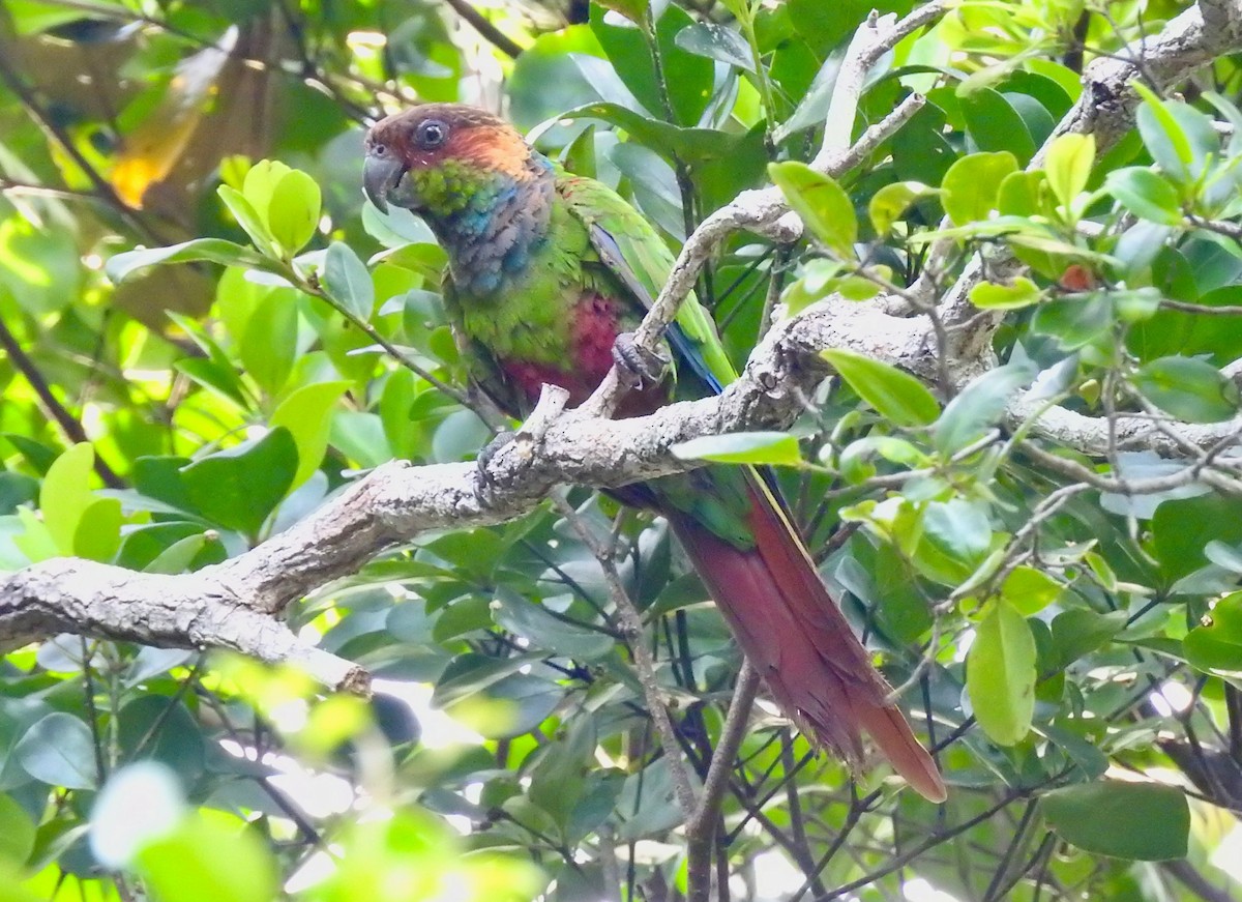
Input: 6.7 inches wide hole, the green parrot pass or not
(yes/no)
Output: yes
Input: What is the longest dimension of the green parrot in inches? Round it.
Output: Probably 12 inches.
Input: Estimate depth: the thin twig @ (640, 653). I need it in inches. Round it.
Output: 23 inches.
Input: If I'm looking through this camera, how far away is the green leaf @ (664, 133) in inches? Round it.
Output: Looks like 23 inches.
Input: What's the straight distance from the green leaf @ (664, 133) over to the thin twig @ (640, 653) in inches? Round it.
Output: It comes to 6 inches.
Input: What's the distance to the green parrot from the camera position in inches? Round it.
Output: That's 26 inches.
